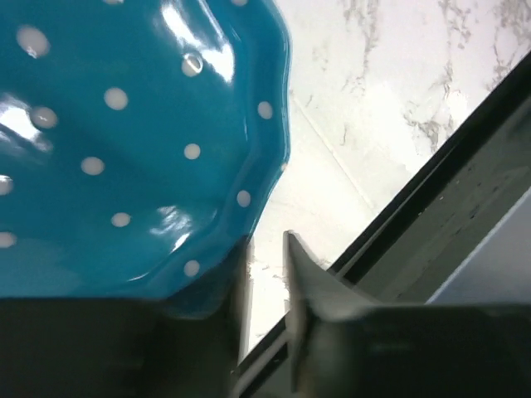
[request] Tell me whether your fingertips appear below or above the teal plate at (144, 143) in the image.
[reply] below
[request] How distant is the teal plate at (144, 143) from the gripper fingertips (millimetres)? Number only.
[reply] 69
